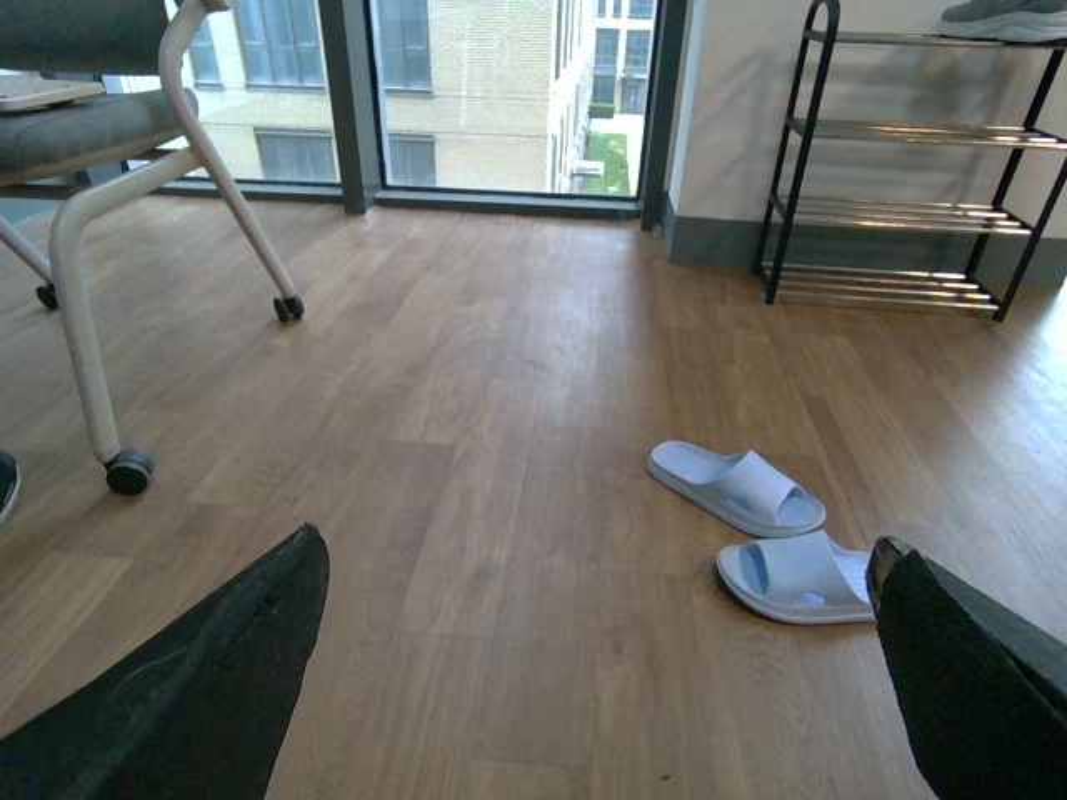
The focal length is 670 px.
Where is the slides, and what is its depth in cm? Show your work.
Pixel: (734, 489)
Opposite edges: (665, 441), (813, 531)
Apparent span = √((813 − 665)² + (531 − 441)²) = 173 px
True span ≈ 22.5 cm
Depth = focal length × true span ÷ apparent span = 670 × 22.5 ÷ 173 = 87.1 cm
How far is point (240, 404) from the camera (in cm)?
102.3
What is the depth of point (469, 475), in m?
0.883
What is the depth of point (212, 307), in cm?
132.5
